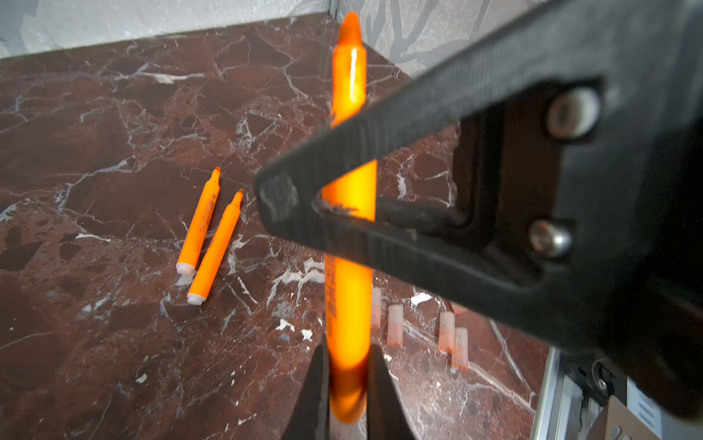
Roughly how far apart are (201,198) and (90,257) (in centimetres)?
10.0

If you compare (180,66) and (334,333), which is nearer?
(334,333)

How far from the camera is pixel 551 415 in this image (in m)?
0.253

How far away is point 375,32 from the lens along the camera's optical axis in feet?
2.098

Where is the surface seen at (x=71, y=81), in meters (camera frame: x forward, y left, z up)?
(0.312, 0.353, 0.163)

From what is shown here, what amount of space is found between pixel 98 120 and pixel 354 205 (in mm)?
393

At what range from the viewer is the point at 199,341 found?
0.209 metres

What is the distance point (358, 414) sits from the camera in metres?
0.065

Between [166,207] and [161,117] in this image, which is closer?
[166,207]

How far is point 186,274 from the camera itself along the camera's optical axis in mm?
233

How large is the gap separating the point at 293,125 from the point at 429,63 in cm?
41.4

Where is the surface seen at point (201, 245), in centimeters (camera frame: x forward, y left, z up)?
(24.6, 14.9, -2.5)

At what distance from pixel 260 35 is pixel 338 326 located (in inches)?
22.60

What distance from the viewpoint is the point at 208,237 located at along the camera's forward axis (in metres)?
0.256

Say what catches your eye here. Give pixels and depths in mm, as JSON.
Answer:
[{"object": "thin orange plastic marker pen", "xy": [348, 290], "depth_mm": 79}, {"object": "brown marble tabletop", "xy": [114, 171], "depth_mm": 267}]

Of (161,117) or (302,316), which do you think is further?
(161,117)

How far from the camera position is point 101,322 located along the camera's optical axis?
199mm

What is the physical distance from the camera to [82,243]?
0.736 feet
